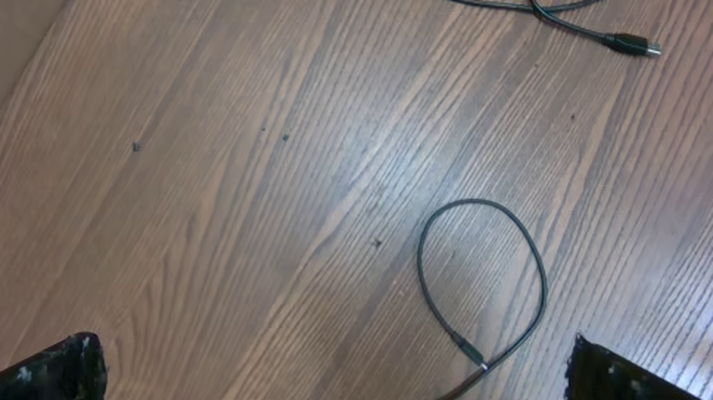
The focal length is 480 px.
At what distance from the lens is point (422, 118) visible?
0.453 metres

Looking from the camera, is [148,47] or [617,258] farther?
[148,47]

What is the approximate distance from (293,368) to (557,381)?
234 millimetres

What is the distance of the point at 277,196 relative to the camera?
1.517ft

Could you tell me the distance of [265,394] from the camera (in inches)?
17.58

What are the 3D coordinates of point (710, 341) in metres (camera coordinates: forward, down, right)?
(0.408, 0.120, 0.298)

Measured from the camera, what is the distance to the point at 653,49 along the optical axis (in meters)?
0.431

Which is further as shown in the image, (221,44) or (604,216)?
(221,44)

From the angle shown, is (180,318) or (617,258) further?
(180,318)

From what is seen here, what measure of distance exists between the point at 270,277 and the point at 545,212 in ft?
0.853

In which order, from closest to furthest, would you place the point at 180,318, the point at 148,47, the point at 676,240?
the point at 676,240 → the point at 180,318 → the point at 148,47

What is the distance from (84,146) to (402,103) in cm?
33.3

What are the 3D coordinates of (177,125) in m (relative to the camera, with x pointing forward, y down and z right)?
(0.481, -0.076, -0.183)

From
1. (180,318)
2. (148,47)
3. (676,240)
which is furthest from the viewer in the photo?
(148,47)

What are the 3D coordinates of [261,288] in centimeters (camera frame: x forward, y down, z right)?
(45.6, 8.5, -9.1)

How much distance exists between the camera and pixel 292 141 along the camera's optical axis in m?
0.465

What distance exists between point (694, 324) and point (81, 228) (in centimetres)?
57.9

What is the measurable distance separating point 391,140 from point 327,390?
0.785 feet

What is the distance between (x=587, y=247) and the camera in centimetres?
42.6

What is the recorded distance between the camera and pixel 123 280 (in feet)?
1.554

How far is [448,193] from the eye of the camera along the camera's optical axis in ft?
1.456

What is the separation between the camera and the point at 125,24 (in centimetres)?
49.9

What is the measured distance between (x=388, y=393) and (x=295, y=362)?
0.089 metres
